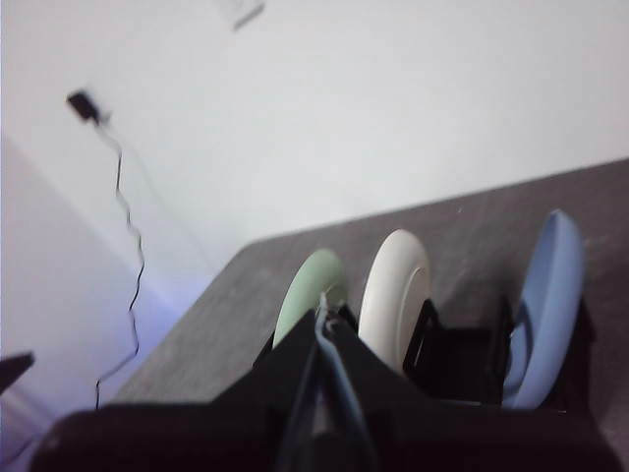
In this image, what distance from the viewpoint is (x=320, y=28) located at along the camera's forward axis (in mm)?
756

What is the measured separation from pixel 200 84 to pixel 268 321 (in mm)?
517

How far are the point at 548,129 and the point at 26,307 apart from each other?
1.404 metres

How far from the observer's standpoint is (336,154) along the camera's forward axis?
0.914 m

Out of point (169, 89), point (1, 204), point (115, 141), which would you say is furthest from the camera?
point (1, 204)

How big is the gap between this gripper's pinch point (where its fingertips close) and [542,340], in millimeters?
266

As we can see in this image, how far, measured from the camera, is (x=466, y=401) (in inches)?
18.86

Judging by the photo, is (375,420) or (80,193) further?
(80,193)

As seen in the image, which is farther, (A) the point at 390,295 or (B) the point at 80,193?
(B) the point at 80,193

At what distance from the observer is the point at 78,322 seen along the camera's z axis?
1.365 metres

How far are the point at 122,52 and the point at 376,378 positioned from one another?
1078 millimetres

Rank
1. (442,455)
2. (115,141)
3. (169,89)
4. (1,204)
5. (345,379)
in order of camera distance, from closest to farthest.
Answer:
1. (442,455)
2. (345,379)
3. (169,89)
4. (115,141)
5. (1,204)

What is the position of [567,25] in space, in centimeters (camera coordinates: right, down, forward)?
(33.4, -28.6, 60.6)

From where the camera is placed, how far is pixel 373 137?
849 mm

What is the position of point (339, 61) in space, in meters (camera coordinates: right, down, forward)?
(0.030, -0.304, 0.781)

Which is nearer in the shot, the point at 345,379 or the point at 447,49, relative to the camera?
the point at 345,379

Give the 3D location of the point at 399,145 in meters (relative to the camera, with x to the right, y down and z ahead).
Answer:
(0.146, -0.169, 0.838)

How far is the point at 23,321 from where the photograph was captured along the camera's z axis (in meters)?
1.287

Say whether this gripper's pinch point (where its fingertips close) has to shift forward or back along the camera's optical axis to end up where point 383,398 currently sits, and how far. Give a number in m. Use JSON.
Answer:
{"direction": "back", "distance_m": 0.052}

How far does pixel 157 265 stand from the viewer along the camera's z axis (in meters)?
1.515

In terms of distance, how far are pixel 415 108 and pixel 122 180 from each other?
2.873ft

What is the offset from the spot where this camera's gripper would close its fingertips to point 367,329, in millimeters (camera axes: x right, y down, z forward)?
(43, 66, 294)

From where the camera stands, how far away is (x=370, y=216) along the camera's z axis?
0.971 metres

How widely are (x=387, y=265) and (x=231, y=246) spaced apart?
88.2 cm

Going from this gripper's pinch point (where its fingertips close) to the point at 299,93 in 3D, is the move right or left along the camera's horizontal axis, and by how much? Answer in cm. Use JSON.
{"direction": "left", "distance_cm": 4.4}

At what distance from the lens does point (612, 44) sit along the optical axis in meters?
0.598

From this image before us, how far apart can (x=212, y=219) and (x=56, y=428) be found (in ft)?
3.941
